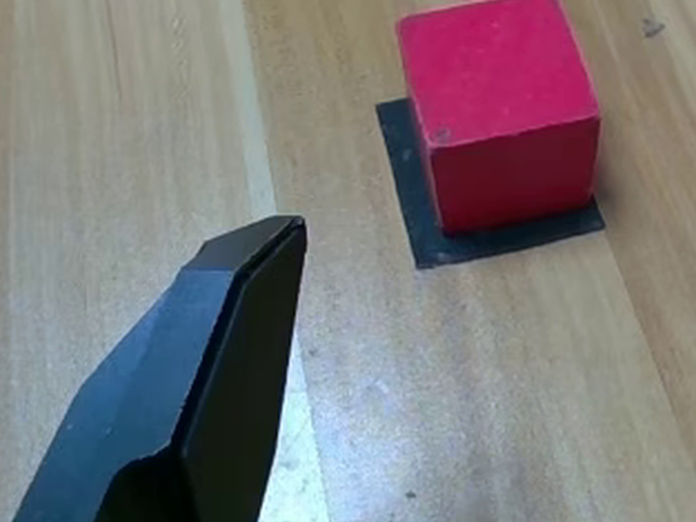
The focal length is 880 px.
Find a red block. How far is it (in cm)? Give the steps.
Position in the image: (499, 81)
Edge pixels: (483, 3), (528, 218)
Size in pixels = √((528 − 483)² + (218 − 3)²) = 220 px
Physical size ≈ 5.4 cm
Distance from the camera = focal length × physical size ÷ size in pixels = 880 × 5.4 ÷ 220 = 21.6 cm
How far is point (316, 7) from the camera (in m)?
0.264
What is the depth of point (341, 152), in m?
0.236
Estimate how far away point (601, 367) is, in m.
0.203
